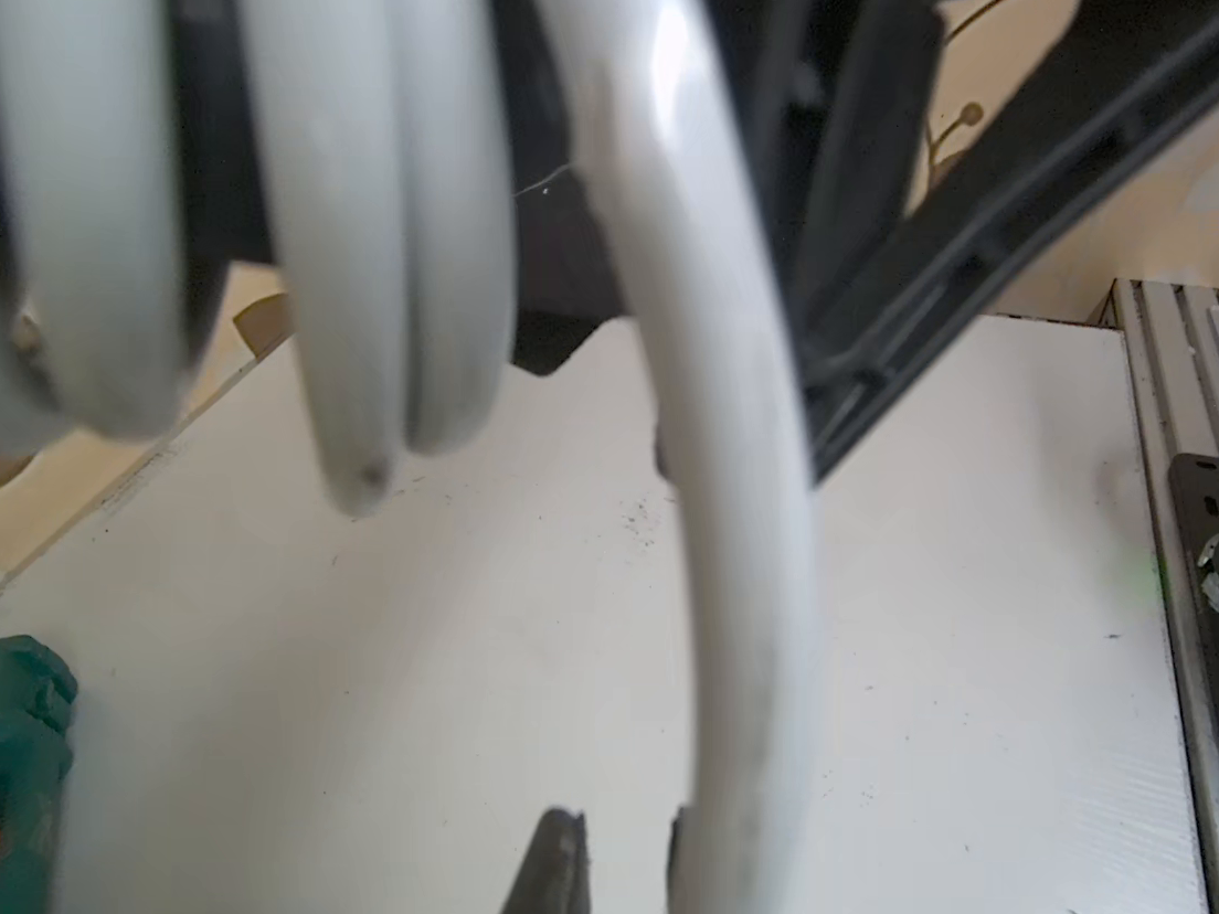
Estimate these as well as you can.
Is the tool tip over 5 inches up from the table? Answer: yes
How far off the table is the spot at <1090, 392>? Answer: ~0.0 inches
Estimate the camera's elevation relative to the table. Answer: ~14.2 inches
